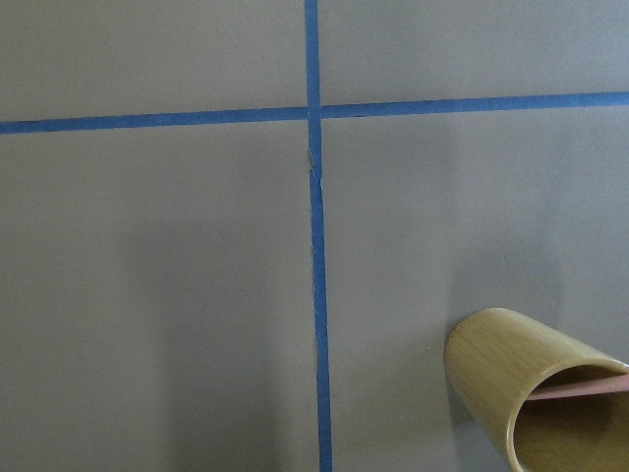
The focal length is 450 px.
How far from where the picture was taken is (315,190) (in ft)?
1.179

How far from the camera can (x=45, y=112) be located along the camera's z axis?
0.365 meters

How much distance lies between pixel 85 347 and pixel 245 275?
143 millimetres

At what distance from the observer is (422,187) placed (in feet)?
1.170

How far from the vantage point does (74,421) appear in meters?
0.369

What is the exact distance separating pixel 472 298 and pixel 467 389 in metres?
0.082

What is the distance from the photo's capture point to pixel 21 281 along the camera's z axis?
36.8cm

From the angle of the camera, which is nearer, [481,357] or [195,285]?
[481,357]

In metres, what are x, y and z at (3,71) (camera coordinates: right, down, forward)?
(-0.253, -0.132, 0.365)

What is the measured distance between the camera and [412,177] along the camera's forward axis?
0.357 meters

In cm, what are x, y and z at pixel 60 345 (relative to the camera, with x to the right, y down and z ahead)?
(-20.7, 9.0, 36.8)

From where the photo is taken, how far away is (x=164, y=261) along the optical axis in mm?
364

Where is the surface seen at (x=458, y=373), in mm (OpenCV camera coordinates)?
(100, 97, 319)

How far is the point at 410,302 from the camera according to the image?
1.176 feet

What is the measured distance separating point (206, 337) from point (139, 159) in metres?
0.152

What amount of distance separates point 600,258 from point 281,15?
314 millimetres

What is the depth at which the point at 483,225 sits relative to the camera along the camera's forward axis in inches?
14.00

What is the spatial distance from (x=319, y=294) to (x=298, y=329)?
33 millimetres

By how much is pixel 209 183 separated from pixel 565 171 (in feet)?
0.914

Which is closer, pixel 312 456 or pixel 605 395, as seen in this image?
pixel 605 395
